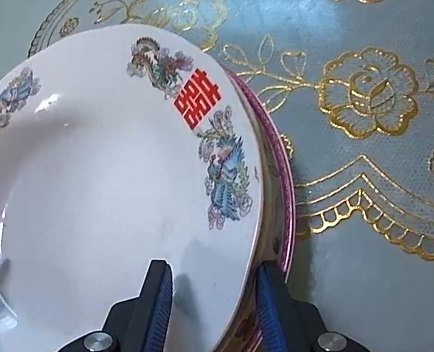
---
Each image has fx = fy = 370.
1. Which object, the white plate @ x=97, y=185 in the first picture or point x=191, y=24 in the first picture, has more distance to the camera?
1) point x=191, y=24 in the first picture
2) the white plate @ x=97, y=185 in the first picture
1)
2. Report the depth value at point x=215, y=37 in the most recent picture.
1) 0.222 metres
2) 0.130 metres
1)
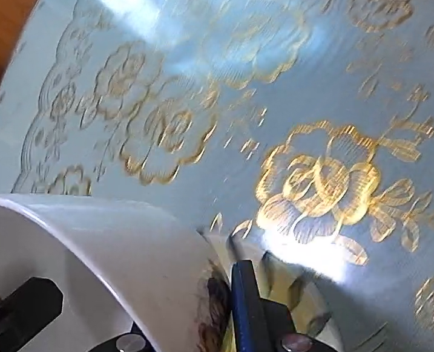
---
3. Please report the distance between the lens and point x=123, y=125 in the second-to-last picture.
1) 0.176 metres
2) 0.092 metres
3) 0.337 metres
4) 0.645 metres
1)
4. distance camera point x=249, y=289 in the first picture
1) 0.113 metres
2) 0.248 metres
1)
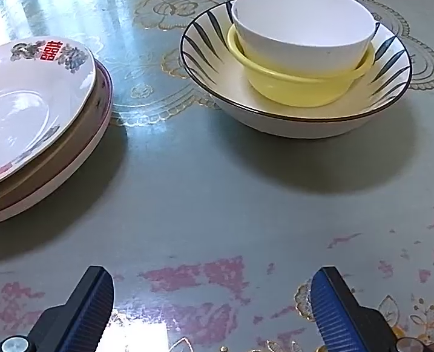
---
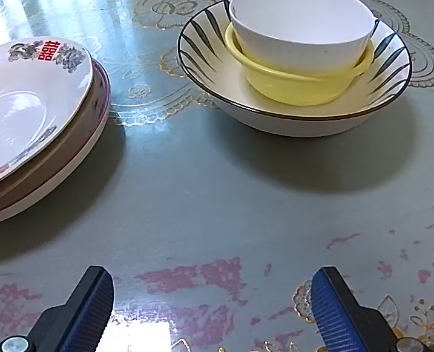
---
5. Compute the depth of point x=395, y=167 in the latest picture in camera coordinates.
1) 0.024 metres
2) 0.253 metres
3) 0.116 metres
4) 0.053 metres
2)
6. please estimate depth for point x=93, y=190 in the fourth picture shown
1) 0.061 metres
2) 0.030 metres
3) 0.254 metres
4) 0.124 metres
3)
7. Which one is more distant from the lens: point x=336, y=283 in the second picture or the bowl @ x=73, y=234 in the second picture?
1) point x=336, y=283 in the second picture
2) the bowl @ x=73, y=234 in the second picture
1)
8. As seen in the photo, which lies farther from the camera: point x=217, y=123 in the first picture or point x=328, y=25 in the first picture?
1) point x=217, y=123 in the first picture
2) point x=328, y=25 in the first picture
2)
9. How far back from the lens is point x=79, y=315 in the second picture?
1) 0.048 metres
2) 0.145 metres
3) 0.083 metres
2)
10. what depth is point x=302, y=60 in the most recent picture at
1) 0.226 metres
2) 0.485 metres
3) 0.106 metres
1)
